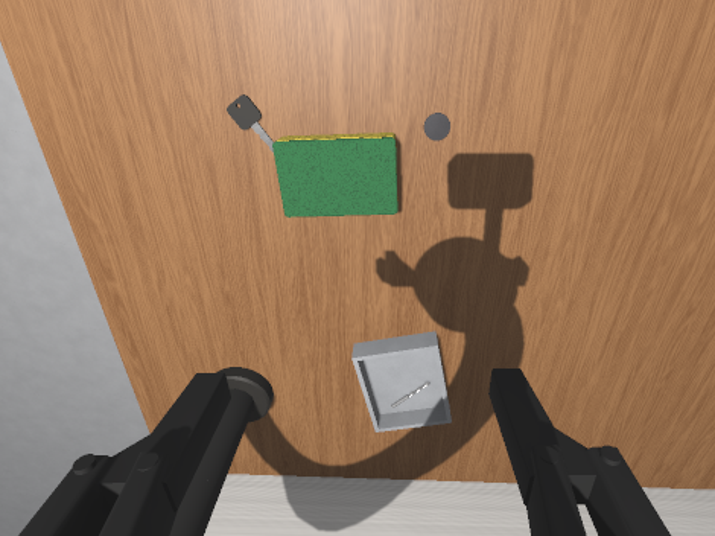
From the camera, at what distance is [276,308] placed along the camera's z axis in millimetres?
492

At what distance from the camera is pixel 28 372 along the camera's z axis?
1.57 meters

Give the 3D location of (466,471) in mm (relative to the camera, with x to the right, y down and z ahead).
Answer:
(180, 330, 618)

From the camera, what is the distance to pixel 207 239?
1.491 feet

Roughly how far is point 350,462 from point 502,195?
479 mm

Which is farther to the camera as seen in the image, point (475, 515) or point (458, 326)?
point (475, 515)

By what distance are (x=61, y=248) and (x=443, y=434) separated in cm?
129.4

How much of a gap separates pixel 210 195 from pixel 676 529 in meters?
0.81

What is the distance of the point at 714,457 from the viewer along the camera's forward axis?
0.56 metres

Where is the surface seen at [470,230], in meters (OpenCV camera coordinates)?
(0.127, -0.041, 0.418)

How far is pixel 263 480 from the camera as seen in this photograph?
651 millimetres

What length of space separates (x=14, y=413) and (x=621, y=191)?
7.199 feet

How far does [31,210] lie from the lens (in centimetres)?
123.3

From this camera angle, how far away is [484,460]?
1.975 feet

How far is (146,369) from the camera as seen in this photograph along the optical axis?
561mm

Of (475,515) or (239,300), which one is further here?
(475,515)
